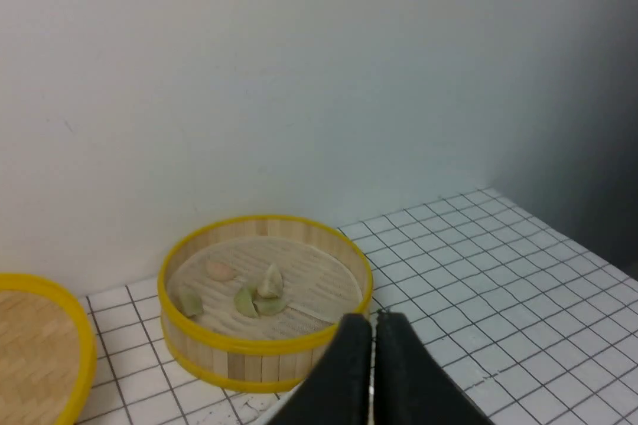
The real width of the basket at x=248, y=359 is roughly 0.23 meters.
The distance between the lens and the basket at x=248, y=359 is 0.55 meters.
